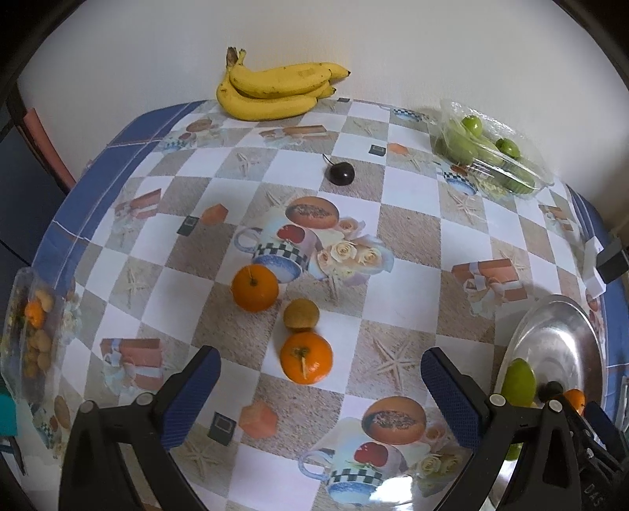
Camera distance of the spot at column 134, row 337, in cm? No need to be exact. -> 18cm
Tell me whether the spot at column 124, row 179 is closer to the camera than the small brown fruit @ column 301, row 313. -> no
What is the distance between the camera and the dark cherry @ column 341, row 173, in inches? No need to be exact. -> 9in
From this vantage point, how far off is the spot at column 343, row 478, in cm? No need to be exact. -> 14cm
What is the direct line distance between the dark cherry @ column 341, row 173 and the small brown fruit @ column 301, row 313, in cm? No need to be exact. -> 15cm
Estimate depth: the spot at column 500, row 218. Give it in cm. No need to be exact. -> 23cm
